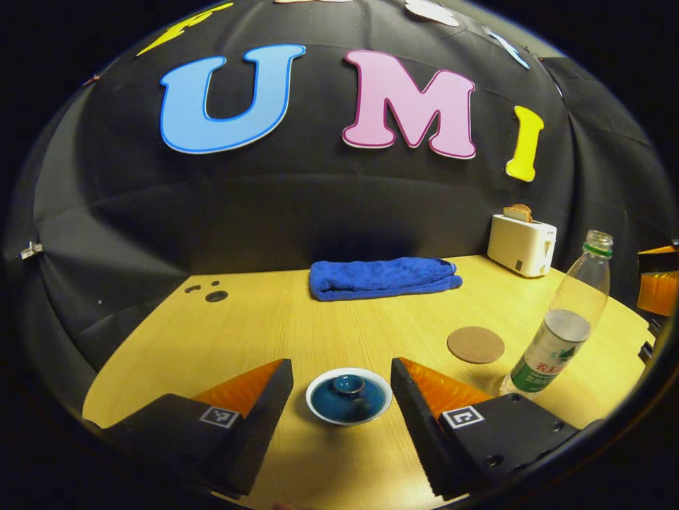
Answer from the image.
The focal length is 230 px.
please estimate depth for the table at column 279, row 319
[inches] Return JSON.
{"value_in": 15.3}
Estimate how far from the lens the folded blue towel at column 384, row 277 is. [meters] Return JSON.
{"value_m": 0.515}
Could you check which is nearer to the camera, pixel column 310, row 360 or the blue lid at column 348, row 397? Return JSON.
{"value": "blue lid at column 348, row 397"}
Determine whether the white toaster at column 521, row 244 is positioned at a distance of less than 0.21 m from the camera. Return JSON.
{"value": false}
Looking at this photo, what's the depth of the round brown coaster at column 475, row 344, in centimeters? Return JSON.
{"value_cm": 27.9}
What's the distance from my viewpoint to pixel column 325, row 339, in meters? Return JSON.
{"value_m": 0.332}
